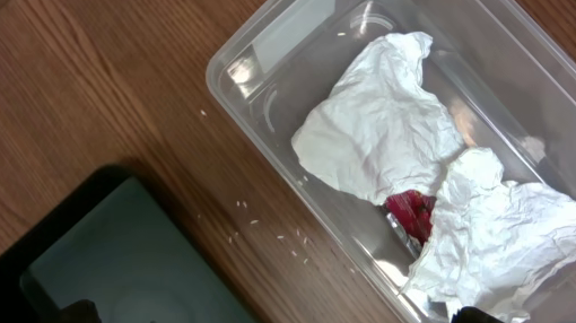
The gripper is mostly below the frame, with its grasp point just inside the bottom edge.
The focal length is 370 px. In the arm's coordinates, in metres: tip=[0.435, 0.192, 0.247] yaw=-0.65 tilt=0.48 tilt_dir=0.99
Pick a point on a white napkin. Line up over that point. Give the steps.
White napkin: at (378, 143)
Going straight down, the gripper lands at: (287, 235)
Error right in the picture ≈ 0.076 m
Error up in the picture ≈ 0.080 m
Picture right, in the arm's axes = (cos(yaw), sin(yaw)) = (cos(-0.65), sin(-0.65)) = (0.796, -0.605)
Picture up, in the arm's axes = (-sin(yaw), cos(yaw)) = (0.605, 0.796)
Move = error right * picture right + error up * picture up = 0.076 * (0.796, -0.605) + 0.080 * (0.605, 0.796) = (0.109, 0.018) m
Goal = tip + move = (0.435, 0.192) + (0.109, 0.018) = (0.544, 0.210) m
Length of the move = sqrt(0.109^2 + 0.018^2) = 0.110 m
Lined up before the move (within 0.02 m)? 0.110 >= 0.02, so no
